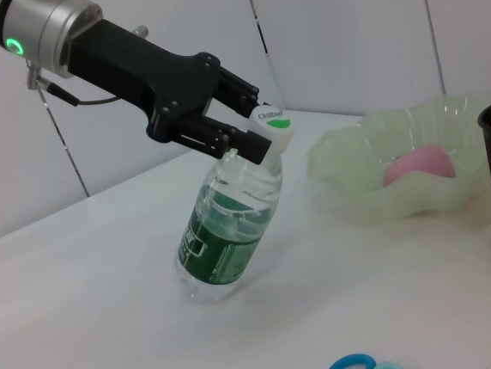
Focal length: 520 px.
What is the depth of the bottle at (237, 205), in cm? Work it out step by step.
True span ~ 5.6 cm
Endpoints: (202, 187), (269, 221)
Apparent span = sqrt((269 - 202)**2 + (221 - 187)**2) = 75 px
Distance = focal length * true span / apparent span = 520 * 5.6 / 75 = 38.8 cm
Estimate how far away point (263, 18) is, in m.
0.942
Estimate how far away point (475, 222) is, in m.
0.435
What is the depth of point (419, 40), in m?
0.653
